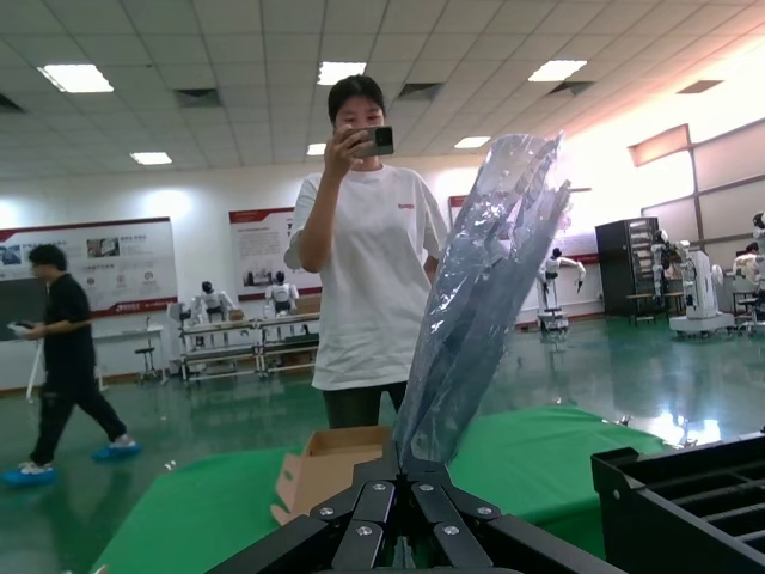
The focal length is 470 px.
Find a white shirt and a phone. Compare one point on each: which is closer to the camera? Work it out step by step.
White shirt: at (375, 286), depth ≈ 135.6 cm
Phone: at (380, 134), depth ≈ 123.2 cm
Compare the depths: 123.2 < 135.6
Closer: phone
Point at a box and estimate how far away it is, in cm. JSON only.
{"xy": [312, 477], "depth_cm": 101.5}
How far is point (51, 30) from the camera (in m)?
4.24
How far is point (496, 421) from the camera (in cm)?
135.2
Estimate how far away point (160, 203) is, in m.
8.29
